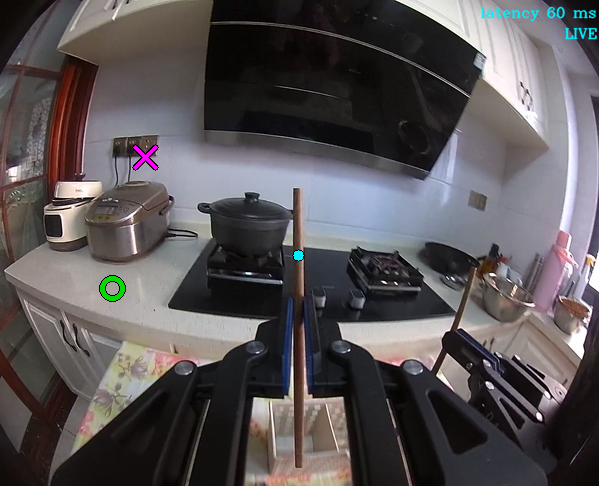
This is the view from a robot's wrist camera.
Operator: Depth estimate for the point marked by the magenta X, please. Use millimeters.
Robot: 769
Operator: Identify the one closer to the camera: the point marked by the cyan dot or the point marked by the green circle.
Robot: point marked by the cyan dot
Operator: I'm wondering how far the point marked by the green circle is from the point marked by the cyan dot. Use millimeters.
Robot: 570
